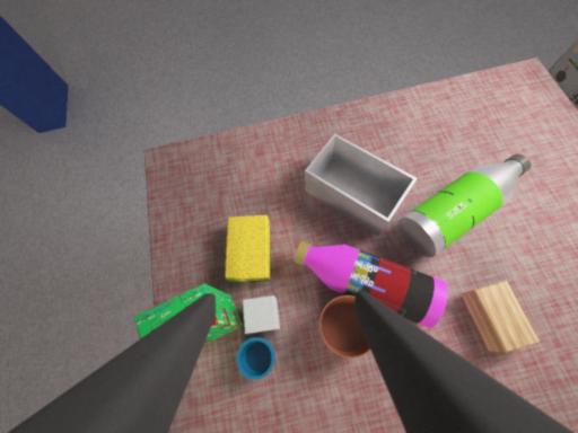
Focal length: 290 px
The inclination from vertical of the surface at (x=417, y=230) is 1°.
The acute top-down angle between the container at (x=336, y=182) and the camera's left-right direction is 36°.
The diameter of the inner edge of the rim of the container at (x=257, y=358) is 3.9 centimetres.
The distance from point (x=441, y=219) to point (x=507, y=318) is 13.6 centimetres.
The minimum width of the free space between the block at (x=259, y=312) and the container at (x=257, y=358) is 0.6 centimetres.
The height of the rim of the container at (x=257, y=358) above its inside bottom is 2.6 centimetres.
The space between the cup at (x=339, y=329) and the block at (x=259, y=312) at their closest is 5.0 centimetres.
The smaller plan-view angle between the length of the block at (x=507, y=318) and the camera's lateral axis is 75°.
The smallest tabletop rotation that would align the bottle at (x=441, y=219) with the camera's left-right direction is 34°.
